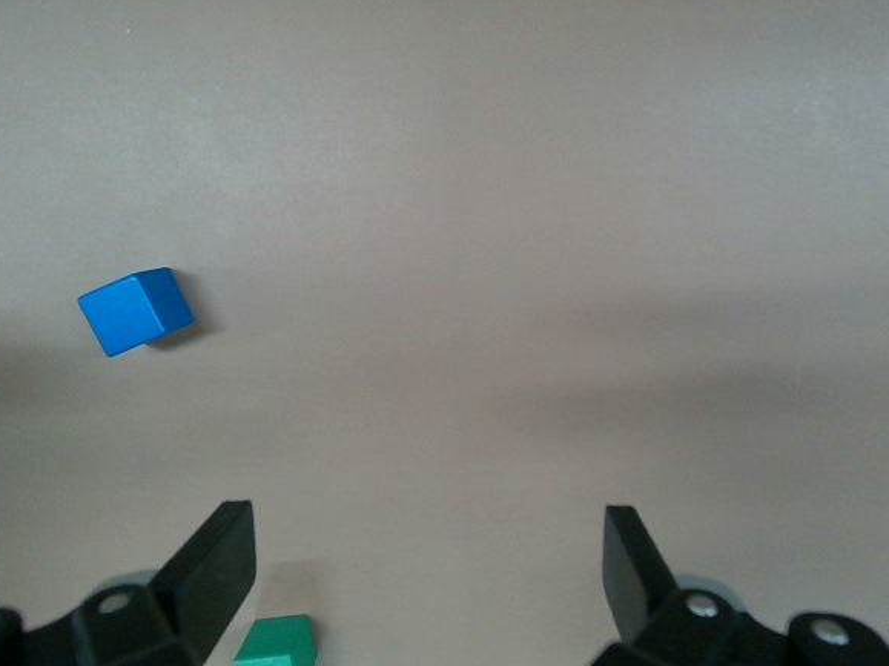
Which side of the blue block at (x=142, y=307), left or right in the camera view, faces away from the green cube at (x=278, y=642)?

left

Which way should I push the blue block at (x=142, y=307) to get it farther from the green cube at (x=278, y=642): left or right, from the camera's view?

left

